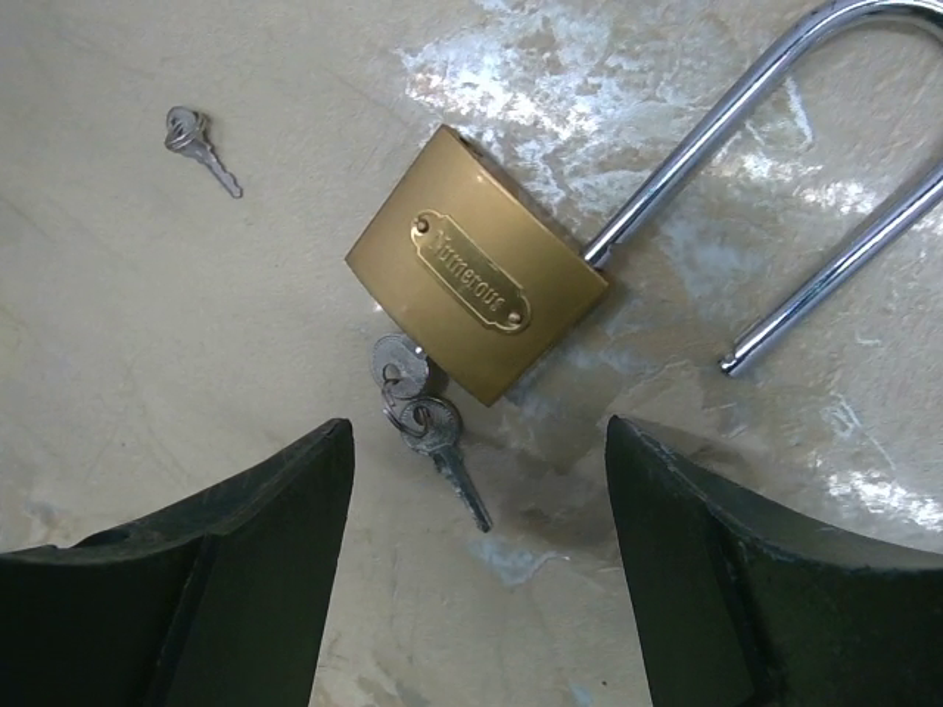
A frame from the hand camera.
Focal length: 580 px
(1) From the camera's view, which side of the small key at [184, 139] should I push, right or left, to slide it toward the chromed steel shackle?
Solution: left
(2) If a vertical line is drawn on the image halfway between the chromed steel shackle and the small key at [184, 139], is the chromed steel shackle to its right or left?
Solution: right
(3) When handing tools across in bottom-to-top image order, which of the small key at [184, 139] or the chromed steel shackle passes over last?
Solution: the small key
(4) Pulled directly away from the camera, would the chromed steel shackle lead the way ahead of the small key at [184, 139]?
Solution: no
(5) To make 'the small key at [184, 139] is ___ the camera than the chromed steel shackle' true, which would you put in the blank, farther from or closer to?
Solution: farther from
